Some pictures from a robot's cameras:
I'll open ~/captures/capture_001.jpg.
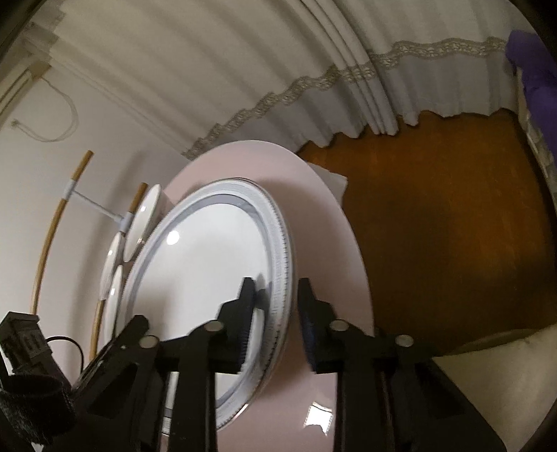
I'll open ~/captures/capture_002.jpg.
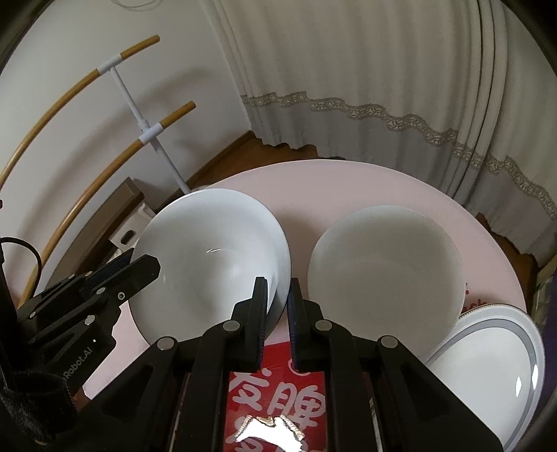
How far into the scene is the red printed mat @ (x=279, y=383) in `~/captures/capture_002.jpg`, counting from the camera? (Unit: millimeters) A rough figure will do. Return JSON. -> {"value_mm": 140}
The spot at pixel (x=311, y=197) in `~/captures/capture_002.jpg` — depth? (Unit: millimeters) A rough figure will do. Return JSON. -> {"value_mm": 244}
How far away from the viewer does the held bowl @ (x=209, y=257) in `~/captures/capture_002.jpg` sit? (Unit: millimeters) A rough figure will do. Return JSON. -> {"value_mm": 170}
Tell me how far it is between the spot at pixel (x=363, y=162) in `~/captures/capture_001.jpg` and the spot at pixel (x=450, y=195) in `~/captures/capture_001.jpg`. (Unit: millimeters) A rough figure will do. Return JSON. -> {"value_mm": 461}
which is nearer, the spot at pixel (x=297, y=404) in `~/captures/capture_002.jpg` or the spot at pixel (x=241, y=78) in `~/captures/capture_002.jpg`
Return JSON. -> {"value": "spot at pixel (x=297, y=404) in `~/captures/capture_002.jpg`"}
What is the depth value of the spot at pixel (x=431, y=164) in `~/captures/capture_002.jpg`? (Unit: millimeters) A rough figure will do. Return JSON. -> {"value_mm": 769}
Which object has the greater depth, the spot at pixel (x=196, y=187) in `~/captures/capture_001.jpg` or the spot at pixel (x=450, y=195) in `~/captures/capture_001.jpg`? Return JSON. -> {"value": "spot at pixel (x=450, y=195) in `~/captures/capture_001.jpg`"}
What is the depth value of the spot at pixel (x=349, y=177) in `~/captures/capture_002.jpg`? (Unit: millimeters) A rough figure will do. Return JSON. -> {"value_mm": 246}
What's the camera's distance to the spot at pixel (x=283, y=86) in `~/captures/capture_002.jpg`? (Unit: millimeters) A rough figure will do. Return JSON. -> {"value_mm": 1024}
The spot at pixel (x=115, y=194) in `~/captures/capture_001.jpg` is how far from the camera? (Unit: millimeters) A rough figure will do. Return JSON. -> {"value_mm": 1227}
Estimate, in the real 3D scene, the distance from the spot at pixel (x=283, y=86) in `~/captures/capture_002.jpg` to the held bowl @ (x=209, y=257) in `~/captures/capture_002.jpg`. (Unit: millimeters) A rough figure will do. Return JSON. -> {"value_mm": 1197}
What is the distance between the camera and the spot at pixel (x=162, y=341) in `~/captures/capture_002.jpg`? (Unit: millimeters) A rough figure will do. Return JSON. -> {"value_mm": 62}
